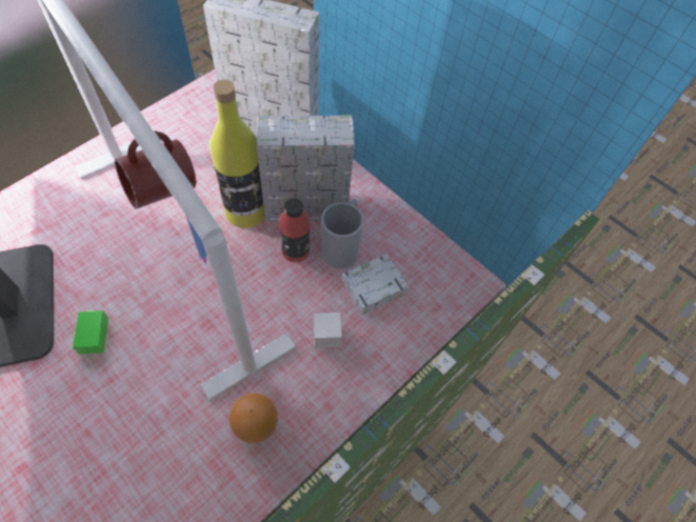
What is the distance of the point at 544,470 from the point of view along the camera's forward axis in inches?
66.67

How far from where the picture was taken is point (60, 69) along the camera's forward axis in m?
1.191

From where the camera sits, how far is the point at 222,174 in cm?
89.4

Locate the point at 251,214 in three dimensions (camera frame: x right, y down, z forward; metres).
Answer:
(-0.173, -0.084, 0.989)

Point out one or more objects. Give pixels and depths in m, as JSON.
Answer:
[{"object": "block", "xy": [91, 333], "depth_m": 0.868}, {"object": "box", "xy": [304, 162], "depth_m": 0.892}, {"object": "bottle", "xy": [295, 232], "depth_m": 0.907}, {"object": "mug", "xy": [146, 175], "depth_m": 0.661}]

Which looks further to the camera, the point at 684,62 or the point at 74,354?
the point at 74,354

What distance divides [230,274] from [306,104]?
19.38 inches

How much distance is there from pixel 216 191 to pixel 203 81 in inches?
11.91

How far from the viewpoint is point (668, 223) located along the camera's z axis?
2.191m

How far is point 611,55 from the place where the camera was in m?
0.885

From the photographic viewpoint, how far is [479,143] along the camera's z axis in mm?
1213

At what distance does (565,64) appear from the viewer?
3.120 feet

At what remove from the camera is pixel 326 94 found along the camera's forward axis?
153.3 cm

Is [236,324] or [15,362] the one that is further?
[15,362]

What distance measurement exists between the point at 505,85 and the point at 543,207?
27.4 centimetres

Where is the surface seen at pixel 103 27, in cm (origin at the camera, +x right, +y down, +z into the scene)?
(-53.4, -51.0, 120.2)

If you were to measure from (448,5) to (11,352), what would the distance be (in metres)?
0.972

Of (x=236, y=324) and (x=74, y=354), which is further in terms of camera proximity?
(x=74, y=354)
